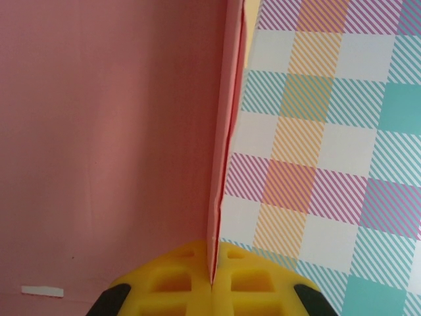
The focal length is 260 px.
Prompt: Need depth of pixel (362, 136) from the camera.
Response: approx. 0.466 meters

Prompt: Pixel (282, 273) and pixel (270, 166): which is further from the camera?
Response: pixel (270, 166)

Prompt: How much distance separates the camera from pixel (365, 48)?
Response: approx. 0.476 meters

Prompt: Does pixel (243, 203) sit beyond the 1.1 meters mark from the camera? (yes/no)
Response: no

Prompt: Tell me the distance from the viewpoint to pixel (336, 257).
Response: approx. 0.465 meters

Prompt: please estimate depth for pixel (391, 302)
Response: approx. 0.436 meters

